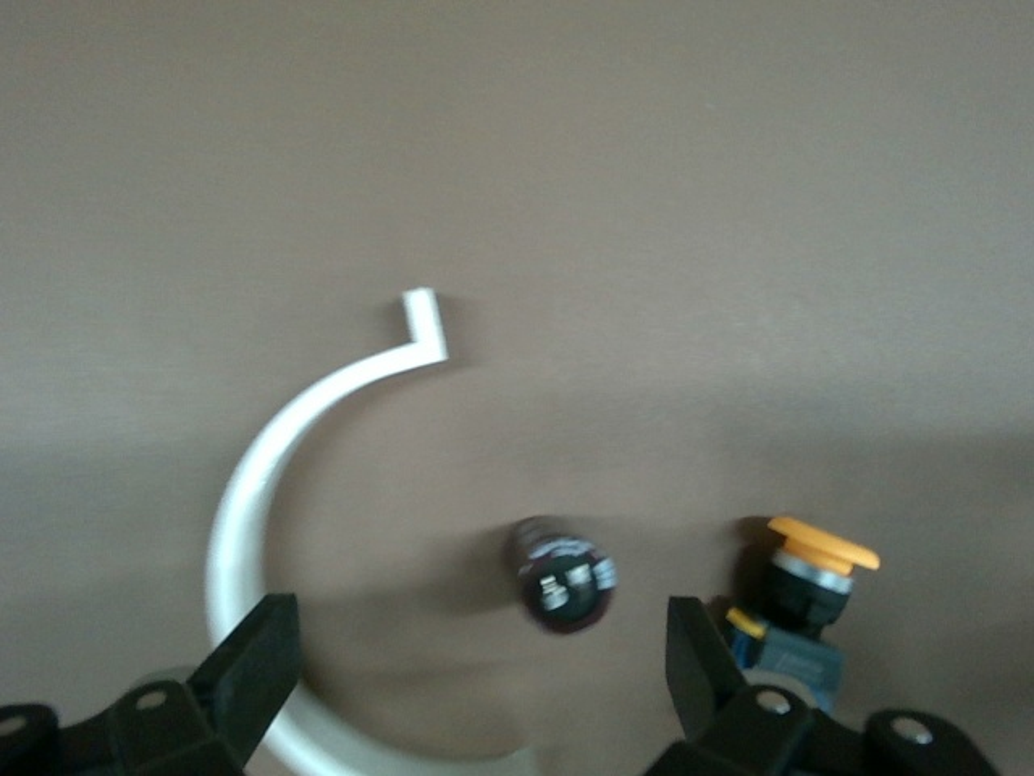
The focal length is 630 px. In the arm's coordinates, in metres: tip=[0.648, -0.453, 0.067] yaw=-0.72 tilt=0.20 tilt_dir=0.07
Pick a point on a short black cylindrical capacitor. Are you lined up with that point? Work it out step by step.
Short black cylindrical capacitor: pixel (566, 574)
Where the gripper would land: (469, 575)
Offset right in the picture ~ 0.027 m
Offset up in the picture ~ 0.009 m
Picture right, in the arm's axes = (cos(yaw), sin(yaw)) = (cos(-0.72), sin(-0.72)) = (0.752, -0.659)
Picture up, in the arm's axes = (-sin(yaw), cos(yaw)) = (0.659, 0.752)
Move = offset right * picture right + offset up * picture up = 0.027 * (0.752, -0.659) + 0.009 * (0.659, 0.752) = (0.026, -0.011) m
Target = tip + move = (0.648, -0.453) + (0.026, -0.011) = (0.674, -0.464) m
Length of the move = sqrt(0.026**2 + (-0.011)**2) = 0.028 m
Lined up (within 0.02 m)? 0.028 >= 0.02, so no
